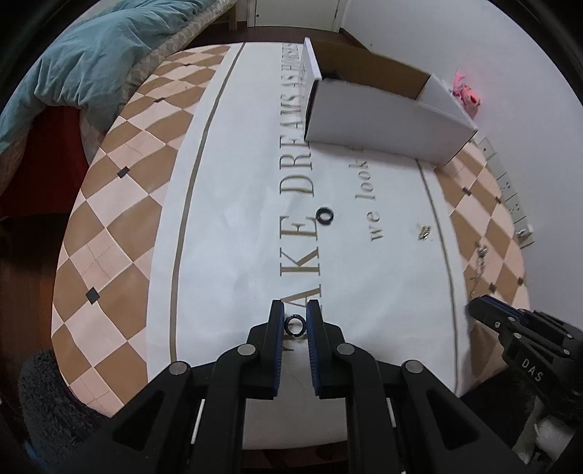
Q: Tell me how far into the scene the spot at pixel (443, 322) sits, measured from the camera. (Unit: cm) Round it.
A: 15
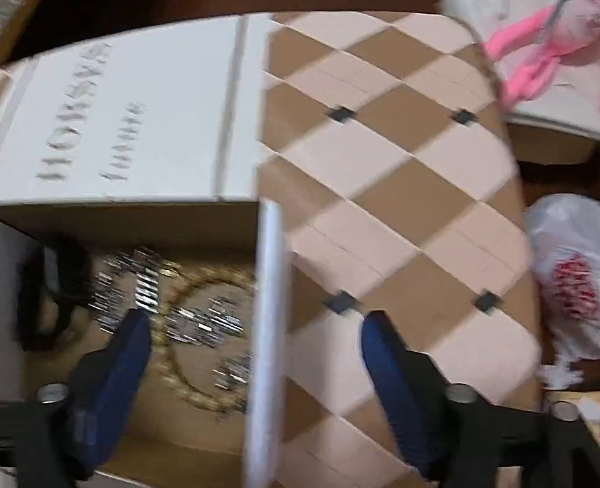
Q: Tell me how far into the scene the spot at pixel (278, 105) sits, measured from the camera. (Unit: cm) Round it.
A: 24
